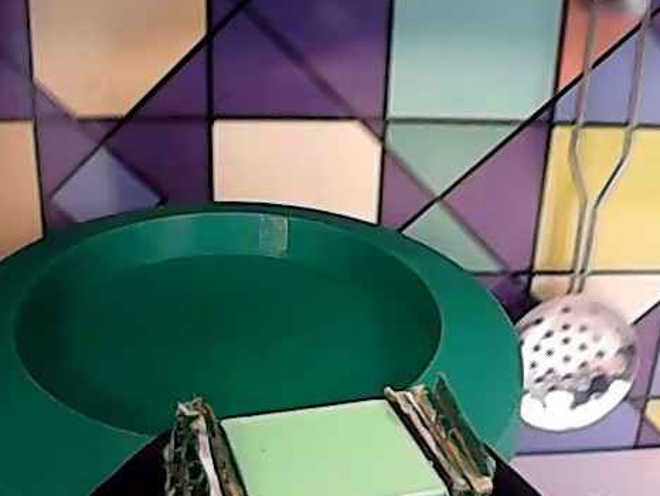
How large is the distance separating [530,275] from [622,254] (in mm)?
39

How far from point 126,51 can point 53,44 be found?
1.03 inches

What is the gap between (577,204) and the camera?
361 mm

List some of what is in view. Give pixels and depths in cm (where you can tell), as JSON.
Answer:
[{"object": "perforated silver skimmer", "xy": [578, 360], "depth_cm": 35.6}, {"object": "tiled backsplash", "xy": [292, 166], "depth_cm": 34.7}, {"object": "green lid", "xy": [227, 336]}]

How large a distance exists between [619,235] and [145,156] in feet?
0.617

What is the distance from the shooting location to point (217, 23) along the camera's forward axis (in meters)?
0.327

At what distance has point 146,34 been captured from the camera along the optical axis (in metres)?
0.326

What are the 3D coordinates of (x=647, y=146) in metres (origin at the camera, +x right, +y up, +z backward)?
(0.123, 0.039, -0.354)

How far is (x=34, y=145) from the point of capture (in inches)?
13.32

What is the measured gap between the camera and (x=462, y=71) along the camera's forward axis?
0.338 metres

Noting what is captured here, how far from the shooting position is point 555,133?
0.349 metres

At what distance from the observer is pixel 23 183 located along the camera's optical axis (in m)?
0.344

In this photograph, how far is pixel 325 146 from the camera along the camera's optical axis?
0.345m

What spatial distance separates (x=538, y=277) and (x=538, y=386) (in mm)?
44

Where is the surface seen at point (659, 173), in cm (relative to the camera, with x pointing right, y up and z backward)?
(12.9, 2.9, -35.9)
